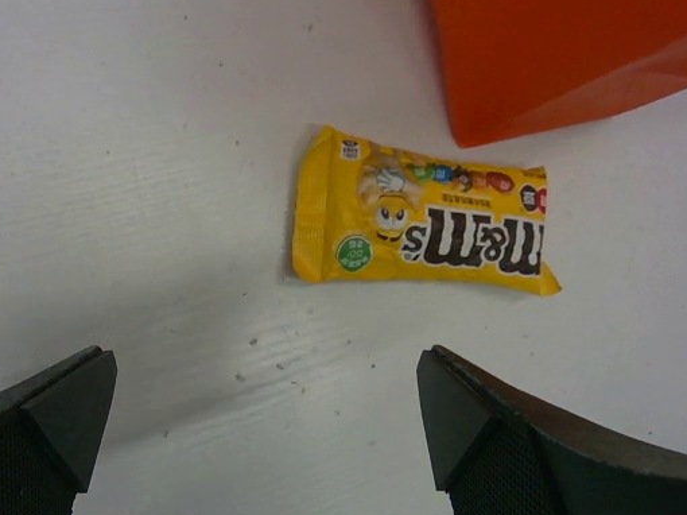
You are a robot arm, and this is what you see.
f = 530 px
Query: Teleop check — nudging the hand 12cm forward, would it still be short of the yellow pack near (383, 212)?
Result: no
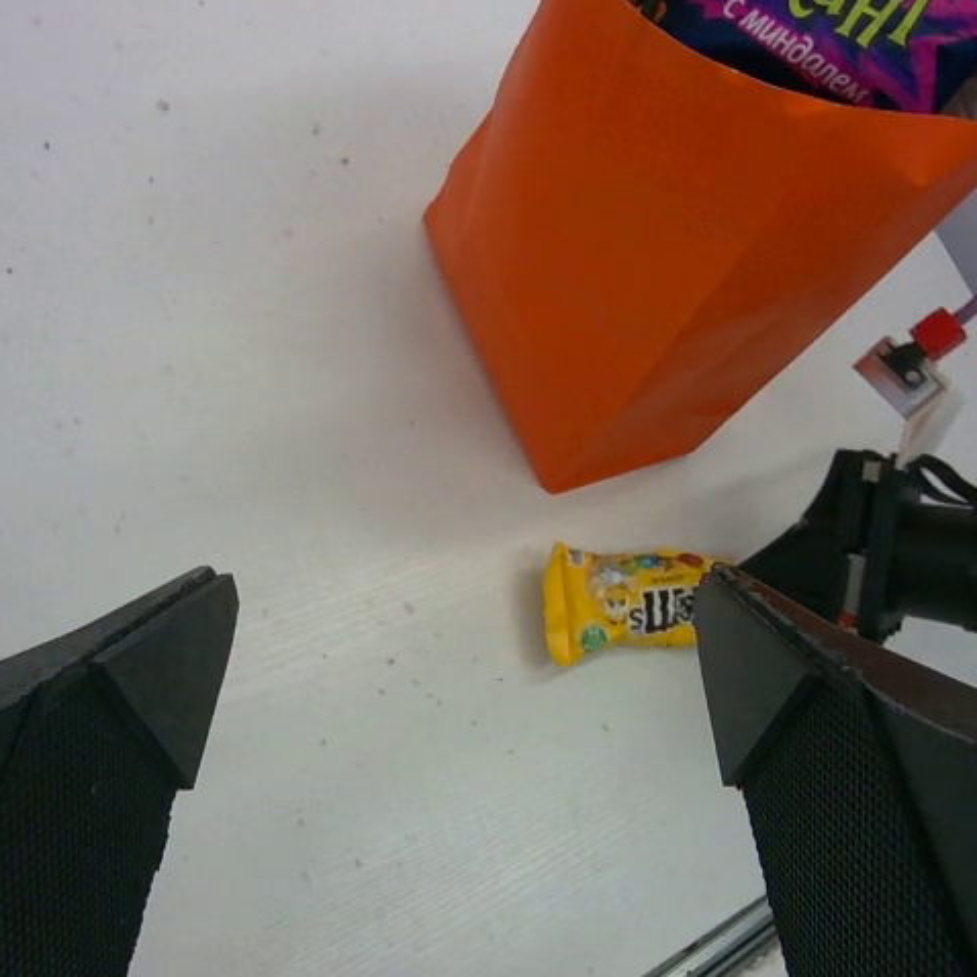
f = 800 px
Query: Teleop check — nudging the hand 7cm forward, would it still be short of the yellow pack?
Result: yes
